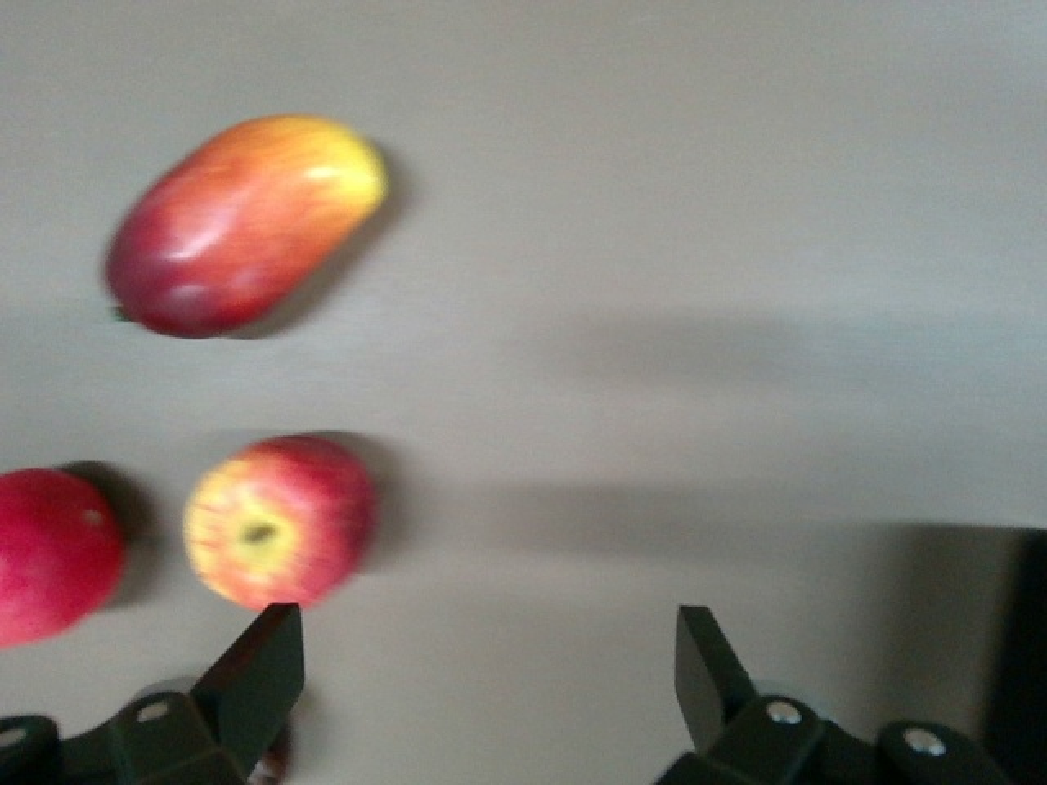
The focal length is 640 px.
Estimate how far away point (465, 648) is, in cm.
31.1
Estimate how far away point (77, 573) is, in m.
0.261
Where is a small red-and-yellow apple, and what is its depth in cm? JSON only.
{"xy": [278, 520], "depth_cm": 24.1}
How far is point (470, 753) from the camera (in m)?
0.316
